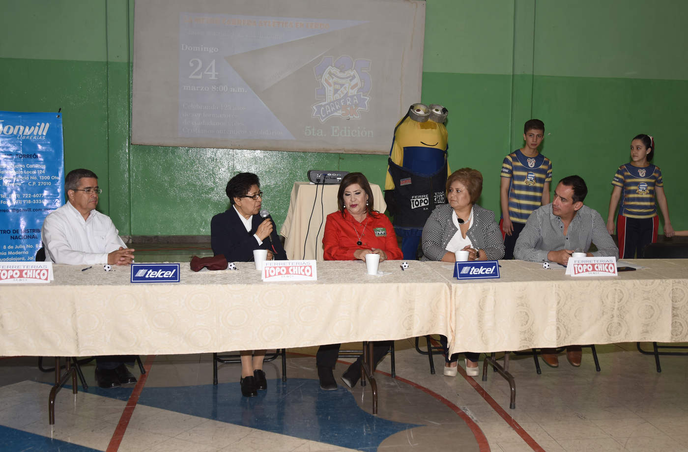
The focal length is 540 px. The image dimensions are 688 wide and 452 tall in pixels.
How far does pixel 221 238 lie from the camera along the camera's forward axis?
10.1 ft

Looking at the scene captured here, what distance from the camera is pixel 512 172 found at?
439 centimetres

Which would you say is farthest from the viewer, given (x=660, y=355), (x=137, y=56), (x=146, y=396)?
(x=137, y=56)

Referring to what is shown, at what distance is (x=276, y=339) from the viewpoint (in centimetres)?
220

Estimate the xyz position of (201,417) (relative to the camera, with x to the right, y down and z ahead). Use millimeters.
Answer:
(-672, 901, 2547)

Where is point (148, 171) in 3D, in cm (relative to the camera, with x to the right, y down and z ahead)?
(-225, -63, 624)

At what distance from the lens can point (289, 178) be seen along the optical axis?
649 cm

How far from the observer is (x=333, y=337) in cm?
224

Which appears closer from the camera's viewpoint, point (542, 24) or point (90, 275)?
point (90, 275)

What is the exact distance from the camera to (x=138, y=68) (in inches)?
235

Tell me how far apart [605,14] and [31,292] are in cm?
687

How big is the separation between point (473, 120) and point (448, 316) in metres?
4.79

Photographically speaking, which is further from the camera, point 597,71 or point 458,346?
point 597,71

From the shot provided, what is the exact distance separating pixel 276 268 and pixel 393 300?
1.67 ft

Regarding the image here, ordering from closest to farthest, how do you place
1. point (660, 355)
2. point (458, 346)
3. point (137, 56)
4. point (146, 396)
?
point (458, 346) < point (146, 396) < point (660, 355) < point (137, 56)

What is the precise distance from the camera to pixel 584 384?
118 inches

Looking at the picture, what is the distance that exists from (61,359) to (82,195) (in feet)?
3.24

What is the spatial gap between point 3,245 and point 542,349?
4.46 metres

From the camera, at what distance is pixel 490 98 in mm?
6617

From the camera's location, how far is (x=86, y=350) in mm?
2092

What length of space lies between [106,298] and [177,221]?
4402 mm

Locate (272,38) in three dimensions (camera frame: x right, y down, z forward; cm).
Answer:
(-82, -214, 616)

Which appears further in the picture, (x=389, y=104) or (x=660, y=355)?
(x=389, y=104)
